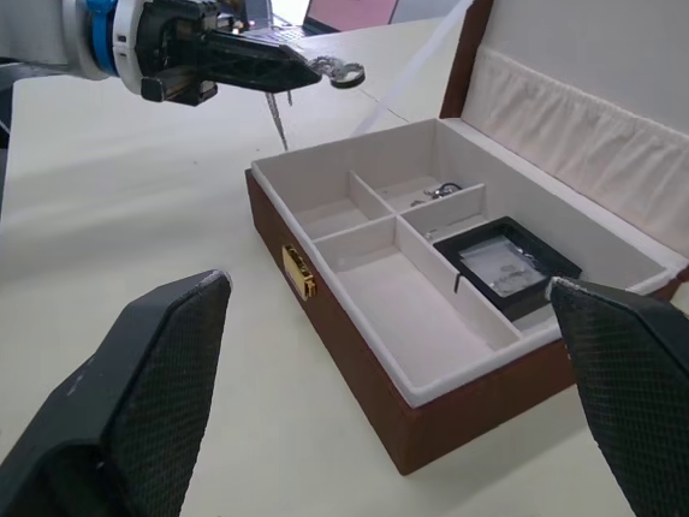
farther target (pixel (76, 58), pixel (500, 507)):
pixel (76, 58)
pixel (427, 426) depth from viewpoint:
198 millimetres
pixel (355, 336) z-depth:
223 millimetres
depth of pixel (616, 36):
269 millimetres
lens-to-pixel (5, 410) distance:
252 millimetres
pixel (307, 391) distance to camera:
257 millimetres
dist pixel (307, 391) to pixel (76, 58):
250 millimetres
